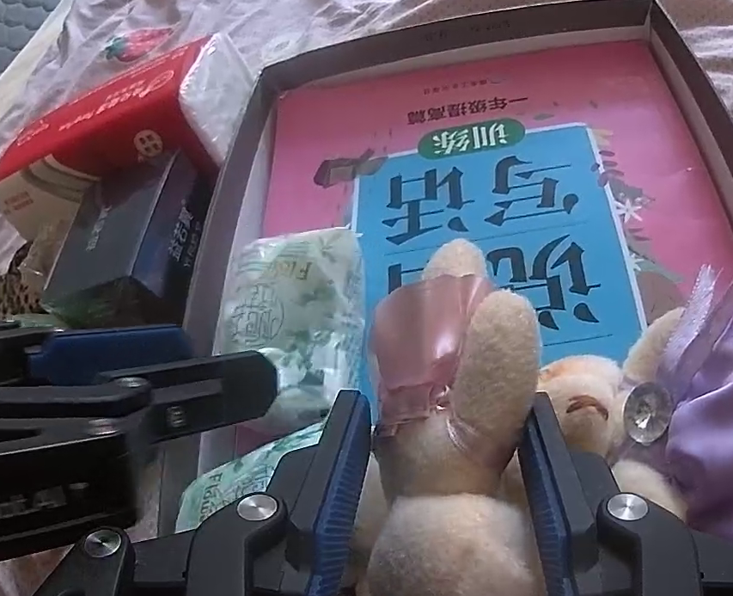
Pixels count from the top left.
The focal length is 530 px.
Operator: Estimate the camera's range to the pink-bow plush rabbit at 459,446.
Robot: Close to 105mm.
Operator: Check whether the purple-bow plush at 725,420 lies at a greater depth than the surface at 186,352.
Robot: nope
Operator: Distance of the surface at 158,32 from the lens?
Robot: Maybe 479mm.
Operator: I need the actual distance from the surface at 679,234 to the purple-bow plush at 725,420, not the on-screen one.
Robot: Looks like 111mm.
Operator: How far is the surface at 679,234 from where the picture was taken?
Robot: 181mm or so.
